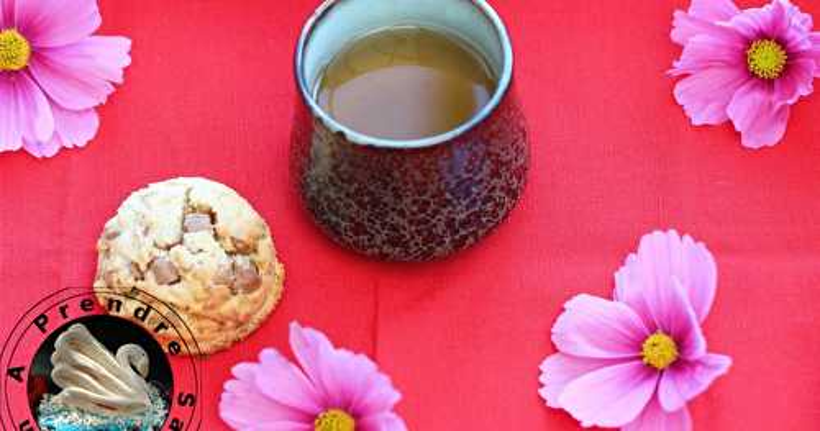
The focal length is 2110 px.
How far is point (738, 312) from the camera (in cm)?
81.2
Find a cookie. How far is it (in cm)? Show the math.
Location: (192, 259)
Edge pixels: (113, 217), (276, 303)
Size in the image = √((276 − 113)² + (303 − 217)²) = 184 px
True size ≈ 7.0 cm
Depth = focal length × true size / size in the image = 2110 × 7.0 / 184 = 80.3 cm
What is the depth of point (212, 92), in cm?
85.8
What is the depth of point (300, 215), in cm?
83.7
